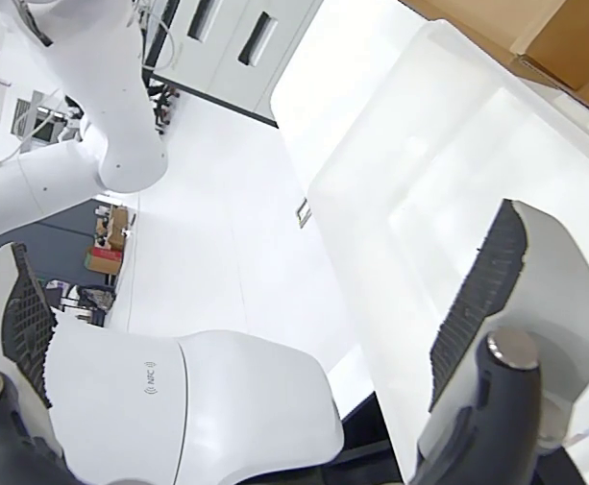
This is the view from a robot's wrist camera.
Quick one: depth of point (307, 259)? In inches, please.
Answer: 80.3
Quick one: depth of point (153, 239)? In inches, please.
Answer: 169.2
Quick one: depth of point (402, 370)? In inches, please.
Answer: 14.2
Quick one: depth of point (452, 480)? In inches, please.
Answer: 2.6
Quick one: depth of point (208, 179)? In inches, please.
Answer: 139.6
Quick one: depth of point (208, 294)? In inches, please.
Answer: 119.3
